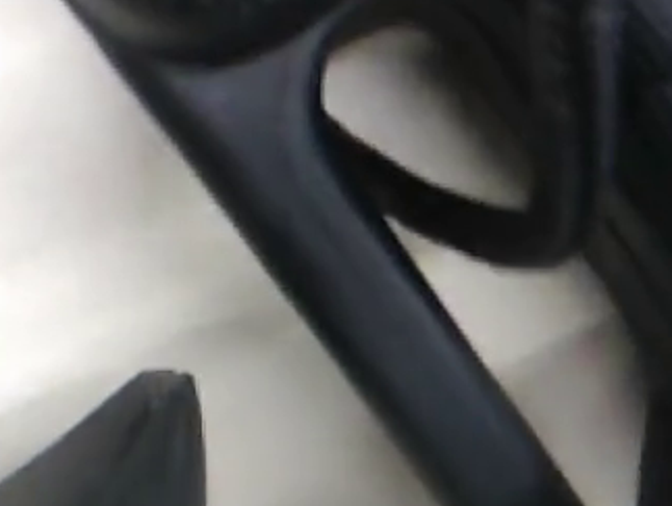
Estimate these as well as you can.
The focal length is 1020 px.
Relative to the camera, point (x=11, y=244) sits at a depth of 144 mm.
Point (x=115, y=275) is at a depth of 146 mm.
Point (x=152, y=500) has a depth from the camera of 104 mm.
